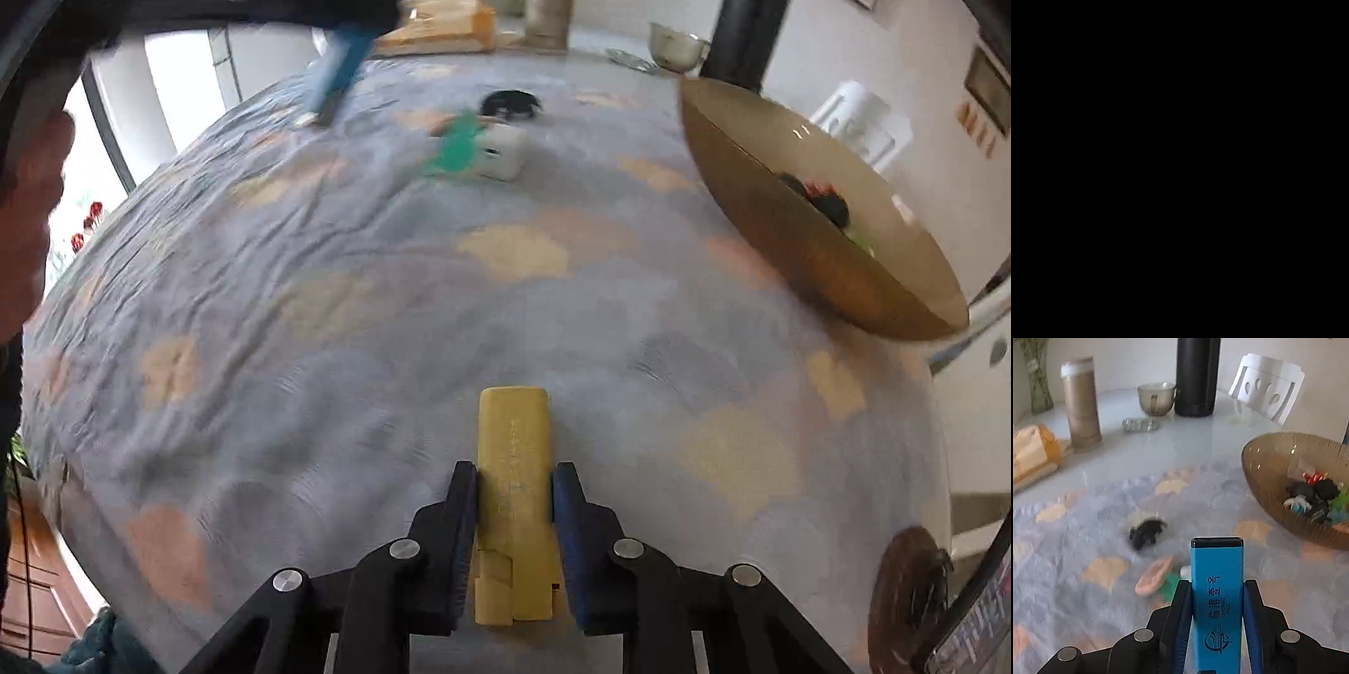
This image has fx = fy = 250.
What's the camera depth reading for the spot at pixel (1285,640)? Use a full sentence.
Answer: The spot at pixel (1285,640) sits 69 mm from the camera.
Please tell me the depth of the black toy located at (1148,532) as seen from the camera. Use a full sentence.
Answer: From the lens, the black toy located at (1148,532) is about 287 mm away.
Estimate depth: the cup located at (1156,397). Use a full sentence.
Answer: The estimated depth of the cup located at (1156,397) from the camera is 590 mm.
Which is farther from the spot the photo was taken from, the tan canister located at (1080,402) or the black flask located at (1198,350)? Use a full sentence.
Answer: Of the pair the tan canister located at (1080,402) and the black flask located at (1198,350), the one farther out is the black flask.
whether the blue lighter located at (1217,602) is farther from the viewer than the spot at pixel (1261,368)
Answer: no
